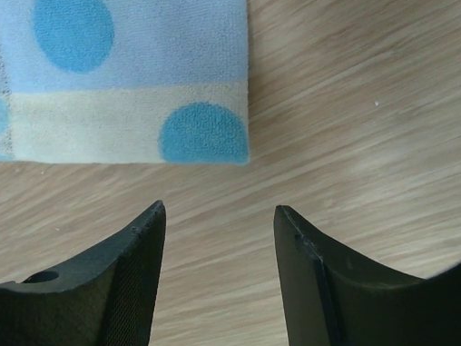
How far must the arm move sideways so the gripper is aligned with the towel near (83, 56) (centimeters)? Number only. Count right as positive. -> -7
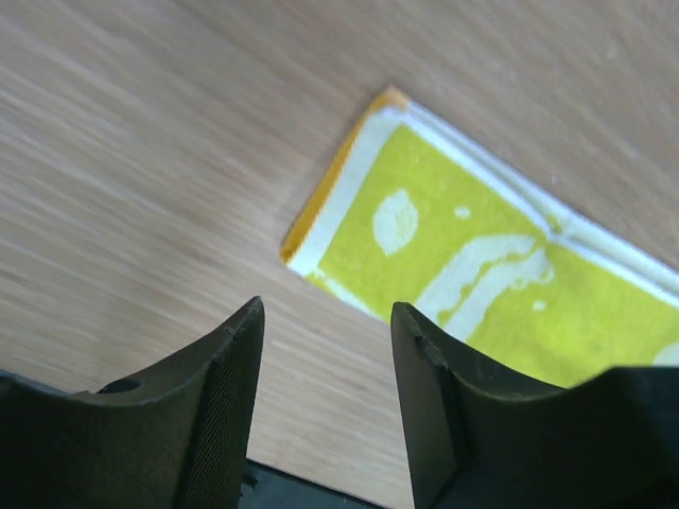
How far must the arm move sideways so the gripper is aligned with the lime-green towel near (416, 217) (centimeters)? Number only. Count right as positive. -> 5
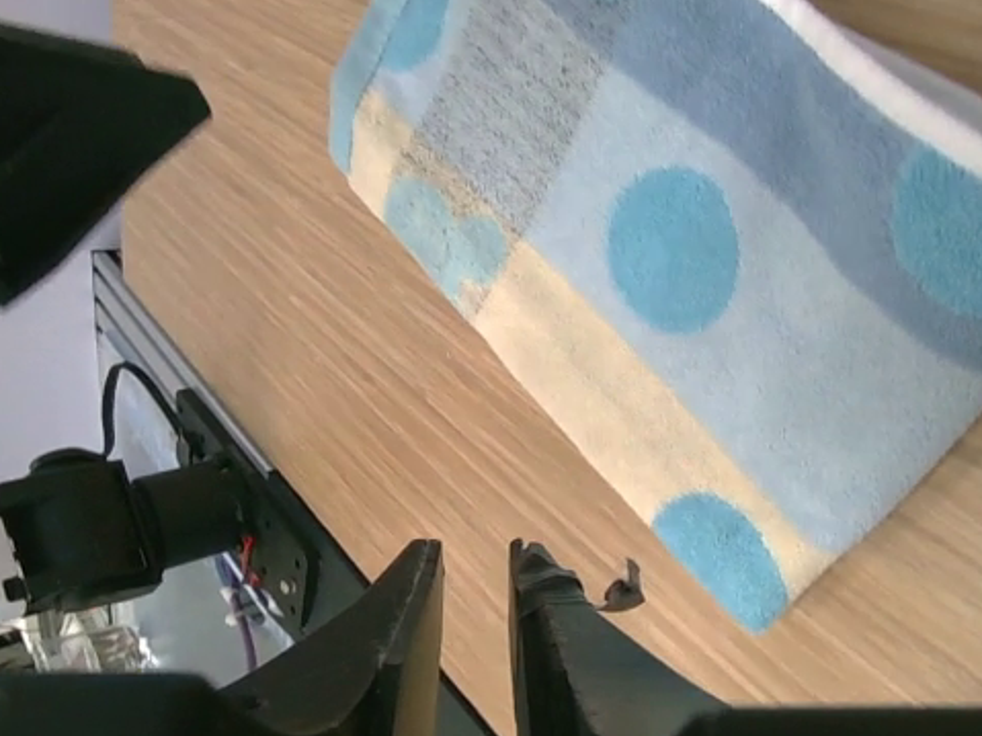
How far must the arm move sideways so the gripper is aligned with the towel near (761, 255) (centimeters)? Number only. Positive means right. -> 7
